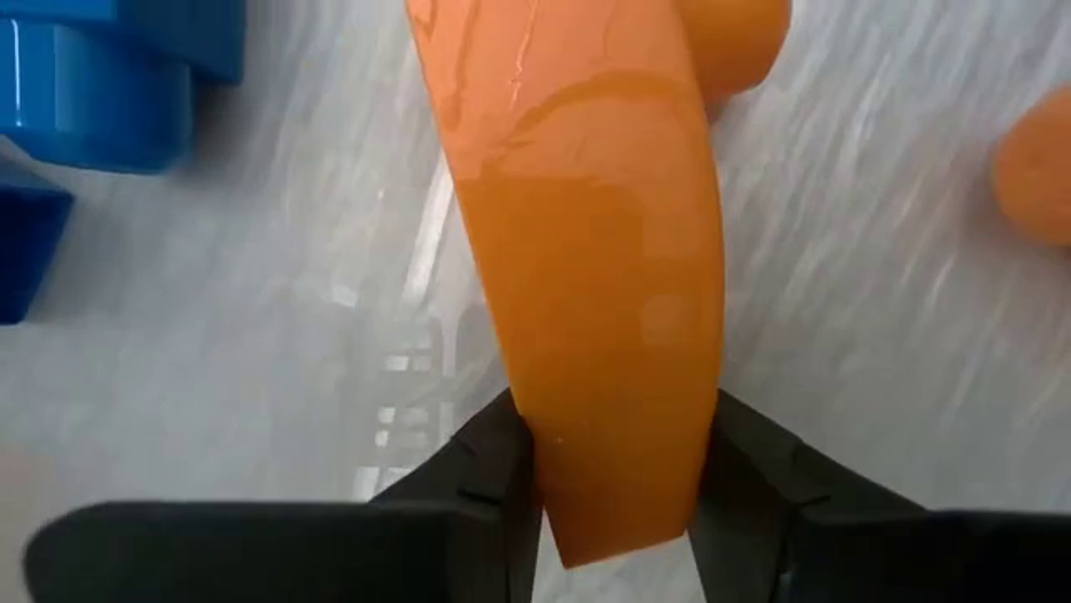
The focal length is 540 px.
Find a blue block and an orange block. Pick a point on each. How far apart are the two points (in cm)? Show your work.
Blue block: pixel (35, 203), depth ~ 10.6 cm
Orange block: pixel (566, 101), depth ~ 5.9 cm
Gap across the image ~ 10.3 cm
Depth gap = 10.6 - 5.9 = 4.7 cm
Total distance = sqrt(gap across the image**2 + depth gap**2) = sqrt(10.3**2 + 4.7**2) = 11.3 cm
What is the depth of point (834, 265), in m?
0.11
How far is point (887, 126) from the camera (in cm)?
10.8
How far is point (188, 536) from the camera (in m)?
0.04
